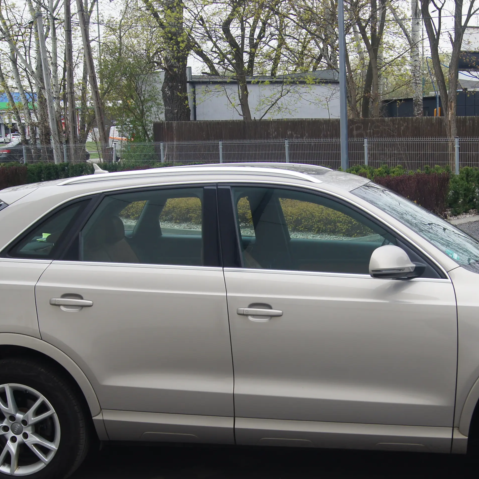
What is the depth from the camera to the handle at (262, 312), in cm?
482.6
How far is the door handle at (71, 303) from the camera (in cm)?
492.6
